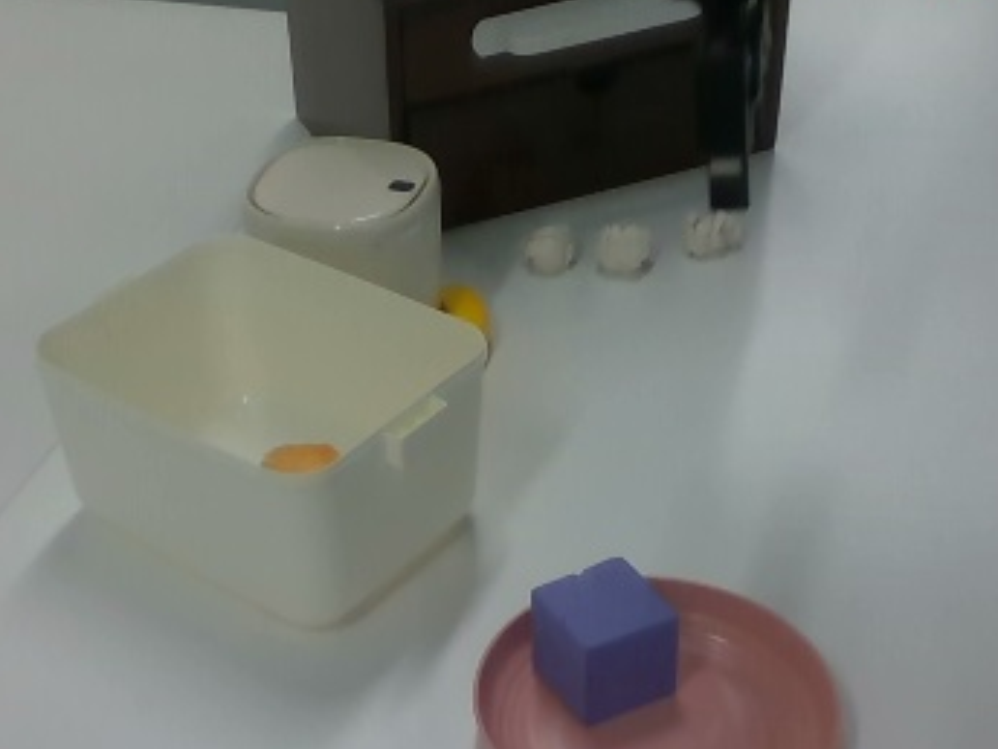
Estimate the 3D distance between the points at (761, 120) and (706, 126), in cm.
12.9
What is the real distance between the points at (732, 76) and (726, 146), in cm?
3.8
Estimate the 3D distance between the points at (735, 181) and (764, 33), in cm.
8.0
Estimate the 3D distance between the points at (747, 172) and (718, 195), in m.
0.020
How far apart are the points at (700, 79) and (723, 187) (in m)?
0.071
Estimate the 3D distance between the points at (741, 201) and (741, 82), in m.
0.079
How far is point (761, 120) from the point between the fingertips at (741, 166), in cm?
4.5
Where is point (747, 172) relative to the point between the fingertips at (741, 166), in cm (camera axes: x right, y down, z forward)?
-0.8, 1.1, -5.3
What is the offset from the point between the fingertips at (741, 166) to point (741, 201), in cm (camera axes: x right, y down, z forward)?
-1.0, 2.6, -4.8
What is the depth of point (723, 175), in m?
0.966
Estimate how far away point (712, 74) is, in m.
0.921
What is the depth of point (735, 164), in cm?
96.0
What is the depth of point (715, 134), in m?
0.939
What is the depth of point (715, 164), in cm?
96.3
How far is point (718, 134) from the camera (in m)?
0.938
